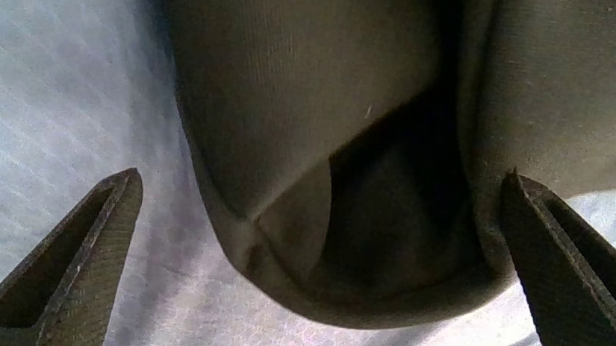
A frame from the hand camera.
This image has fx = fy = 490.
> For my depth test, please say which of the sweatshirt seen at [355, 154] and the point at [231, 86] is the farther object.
sweatshirt seen at [355, 154]
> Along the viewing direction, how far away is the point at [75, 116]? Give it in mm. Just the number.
124
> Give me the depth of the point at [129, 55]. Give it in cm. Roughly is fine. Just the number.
13
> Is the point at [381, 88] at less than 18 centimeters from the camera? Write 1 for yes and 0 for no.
1
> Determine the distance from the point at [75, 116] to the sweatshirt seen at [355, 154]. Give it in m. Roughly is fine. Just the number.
0.08
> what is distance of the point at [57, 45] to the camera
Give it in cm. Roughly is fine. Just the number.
11
